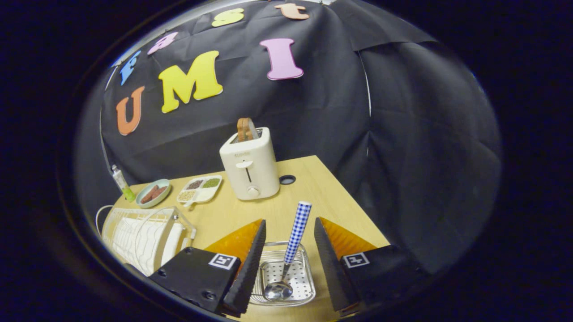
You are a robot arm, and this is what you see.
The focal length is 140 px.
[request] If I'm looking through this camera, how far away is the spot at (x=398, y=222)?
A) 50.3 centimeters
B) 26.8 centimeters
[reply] A
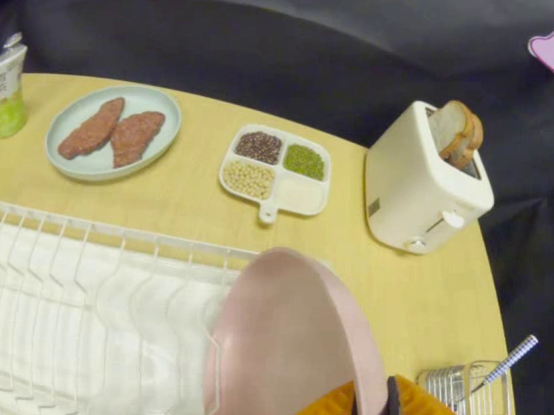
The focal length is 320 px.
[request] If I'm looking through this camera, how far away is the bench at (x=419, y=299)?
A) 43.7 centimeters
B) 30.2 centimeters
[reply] A
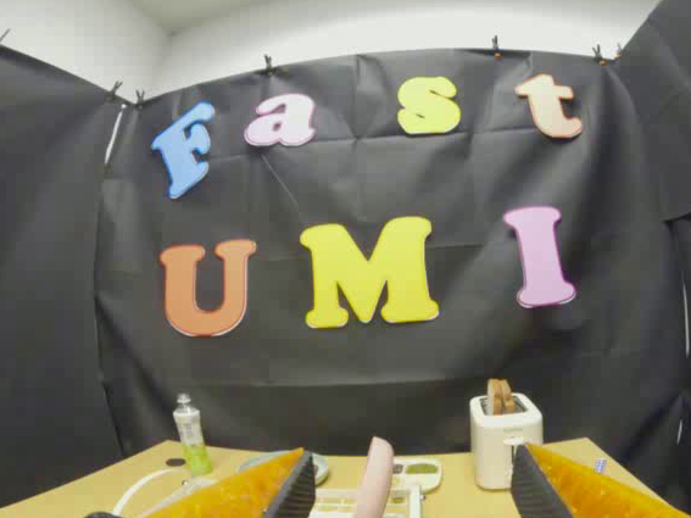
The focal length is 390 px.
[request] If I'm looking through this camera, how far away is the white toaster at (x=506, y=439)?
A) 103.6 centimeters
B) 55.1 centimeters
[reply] B
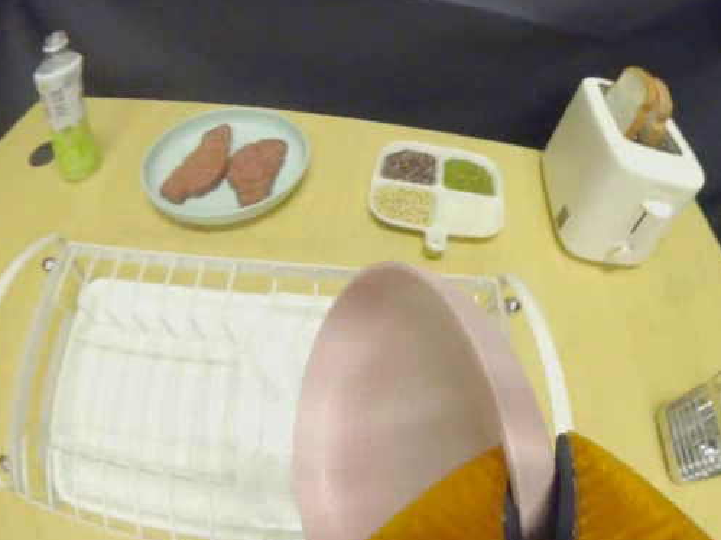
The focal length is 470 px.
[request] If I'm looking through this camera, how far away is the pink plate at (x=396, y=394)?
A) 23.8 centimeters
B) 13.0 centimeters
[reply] A
